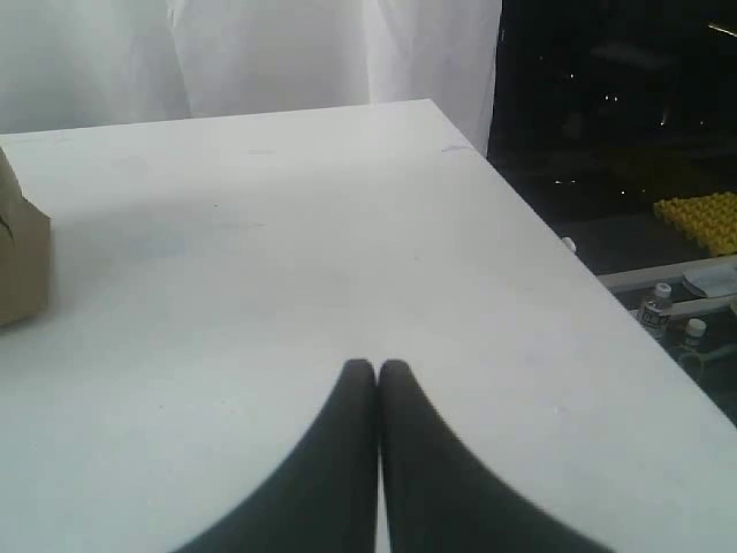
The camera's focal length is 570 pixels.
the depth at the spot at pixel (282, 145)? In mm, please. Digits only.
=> 625
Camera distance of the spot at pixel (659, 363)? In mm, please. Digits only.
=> 364
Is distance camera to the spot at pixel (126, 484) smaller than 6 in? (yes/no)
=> no
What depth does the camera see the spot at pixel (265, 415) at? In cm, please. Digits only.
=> 31.8
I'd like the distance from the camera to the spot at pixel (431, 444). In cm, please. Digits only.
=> 8.4
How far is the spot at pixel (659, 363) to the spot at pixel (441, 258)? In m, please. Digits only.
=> 0.167
